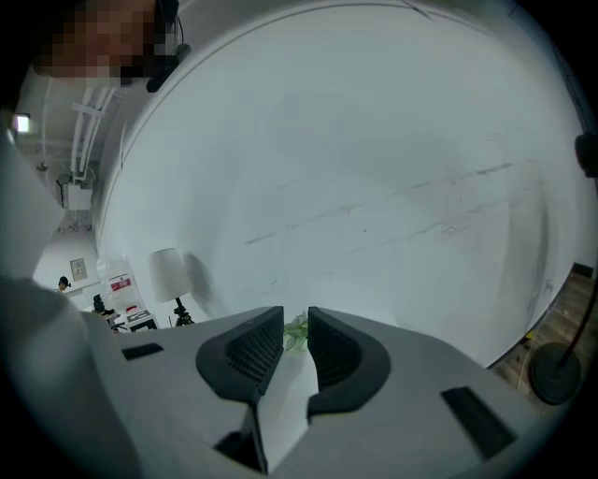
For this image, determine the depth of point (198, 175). 42.8 cm
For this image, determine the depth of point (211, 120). 39.5 cm
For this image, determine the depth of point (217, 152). 39.8 cm
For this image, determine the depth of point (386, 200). 29.0 cm
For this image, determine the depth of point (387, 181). 28.4 cm
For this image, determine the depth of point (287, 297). 37.7 cm
